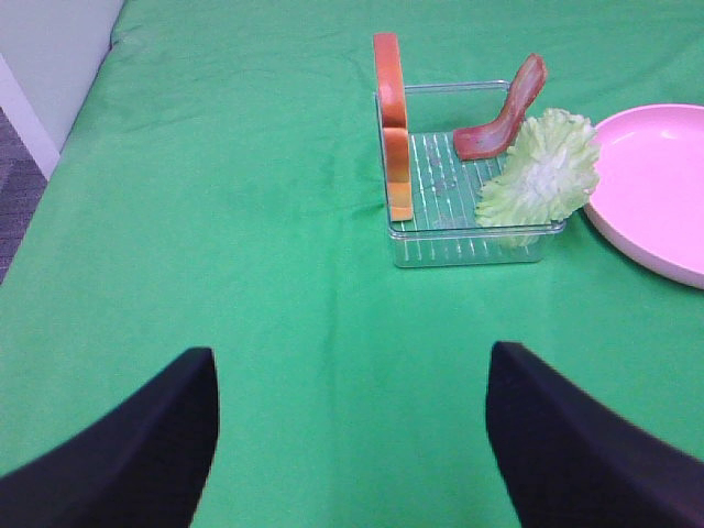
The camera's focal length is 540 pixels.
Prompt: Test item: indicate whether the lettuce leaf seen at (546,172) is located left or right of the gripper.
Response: right

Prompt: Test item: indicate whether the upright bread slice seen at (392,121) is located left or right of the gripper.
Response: right

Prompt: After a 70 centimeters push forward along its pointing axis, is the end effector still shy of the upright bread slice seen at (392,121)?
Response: No.

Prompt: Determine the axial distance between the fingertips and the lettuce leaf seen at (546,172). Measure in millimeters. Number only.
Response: 327

